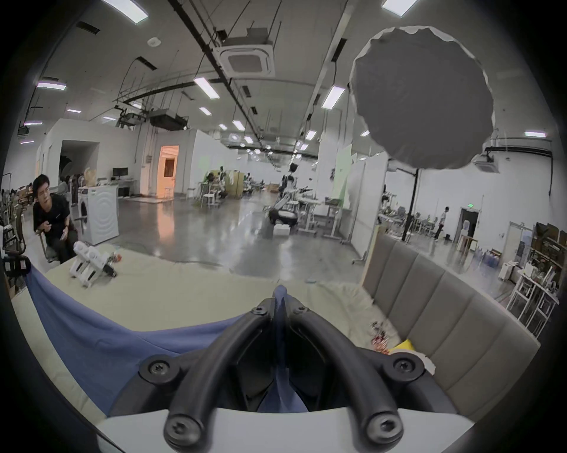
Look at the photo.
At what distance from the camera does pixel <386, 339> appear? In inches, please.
Looks like 19.7 inches.
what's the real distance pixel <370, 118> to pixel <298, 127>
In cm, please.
My estimate is 743.9 centimeters.
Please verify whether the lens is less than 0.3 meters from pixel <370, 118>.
no
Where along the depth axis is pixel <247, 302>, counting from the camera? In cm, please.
About 70.7 centimeters.
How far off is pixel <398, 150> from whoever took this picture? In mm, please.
Close to 759 millimeters.
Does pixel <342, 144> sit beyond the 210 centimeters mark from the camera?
yes
